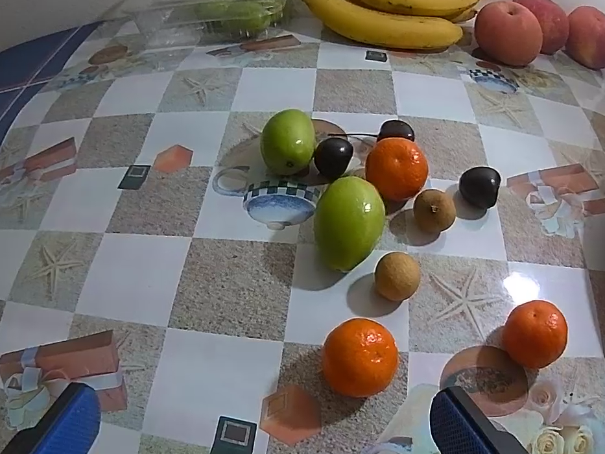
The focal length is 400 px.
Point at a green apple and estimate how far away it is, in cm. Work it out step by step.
Pixel: (350, 212)
Edges: (327, 263), (367, 182)
Size in the image = √((367 - 327)² + (263 - 182)²) = 90 px
Real size ≈ 5.0 cm
Distance = focal length · real size / size in the image = 400 · 5.0 / 90 = 22.2 cm
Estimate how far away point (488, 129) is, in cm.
26.5
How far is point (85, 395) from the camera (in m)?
0.10
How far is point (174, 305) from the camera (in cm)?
22.9
